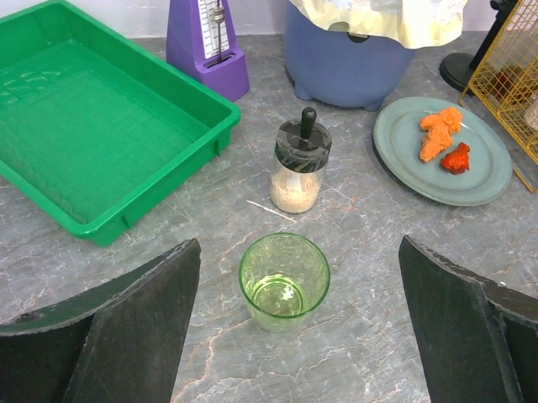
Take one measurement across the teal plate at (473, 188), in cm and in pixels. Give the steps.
Actual size ~ 21.6 cm
Edge pixels: (377, 121), (509, 181)
Size in the image = sqrt((509 - 377)**2 + (181 - 121)**2) = 145 px
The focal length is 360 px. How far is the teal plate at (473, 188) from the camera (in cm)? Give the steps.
Distance from the camera = focal length * actual size / size in the image = 360 * 21.6 / 145 = 53.6 cm
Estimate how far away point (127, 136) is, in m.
0.497
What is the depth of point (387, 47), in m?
0.479
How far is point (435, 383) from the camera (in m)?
0.110
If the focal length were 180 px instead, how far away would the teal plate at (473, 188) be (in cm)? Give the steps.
Distance from the camera = focal length * actual size / size in the image = 180 * 21.6 / 145 = 26.8 cm
